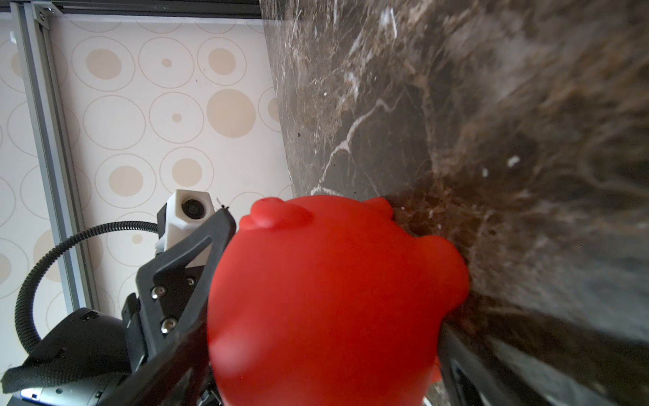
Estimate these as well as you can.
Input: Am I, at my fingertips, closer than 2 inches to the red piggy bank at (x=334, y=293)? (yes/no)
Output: Yes
